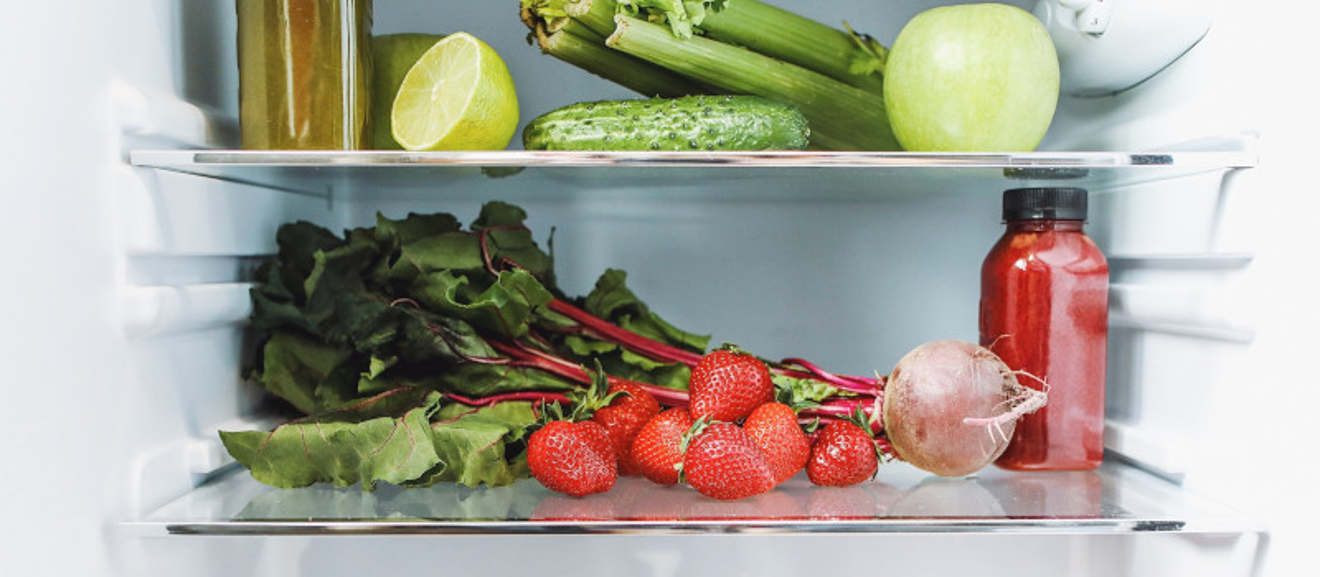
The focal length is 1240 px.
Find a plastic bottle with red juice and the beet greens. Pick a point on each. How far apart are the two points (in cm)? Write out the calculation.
Plastic bottle with red juice: pixel (1050, 327), depth ≈ 62.0 cm
Beet greens: pixel (454, 350), depth ≈ 64.9 cm
Gap in the image plane ≈ 30.3 cm
Depth gap = 64.9 − 62.0 = 2.9 cm
Total distance = √(gap in the image plane² + depth gap²) = √(30.3² + 2.9²) = 30.4 cm
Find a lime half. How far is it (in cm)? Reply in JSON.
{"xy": [456, 99], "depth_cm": 60.1}
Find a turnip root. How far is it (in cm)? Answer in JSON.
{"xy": [954, 408], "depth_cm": 58.3}
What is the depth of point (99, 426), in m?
0.542
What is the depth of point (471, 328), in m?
0.656
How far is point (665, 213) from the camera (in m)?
0.748
